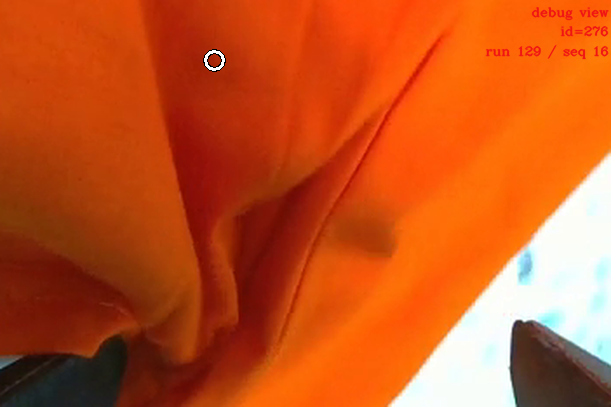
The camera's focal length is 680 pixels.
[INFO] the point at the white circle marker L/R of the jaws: left
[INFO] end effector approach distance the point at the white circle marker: 1.7 centimeters
